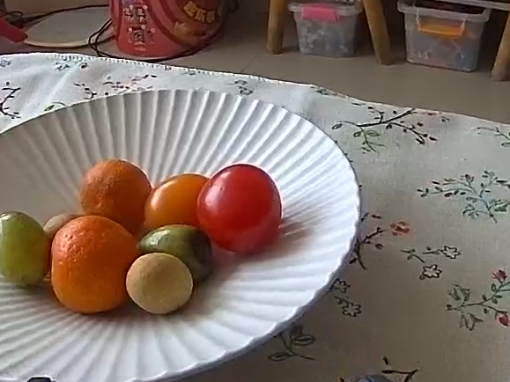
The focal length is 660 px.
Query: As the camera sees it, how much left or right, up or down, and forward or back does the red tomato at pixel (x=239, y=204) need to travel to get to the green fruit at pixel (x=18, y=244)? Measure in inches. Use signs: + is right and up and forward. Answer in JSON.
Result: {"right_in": -3.8, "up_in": -0.7, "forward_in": 0.2}
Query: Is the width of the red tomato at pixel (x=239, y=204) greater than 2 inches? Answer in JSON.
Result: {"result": false}
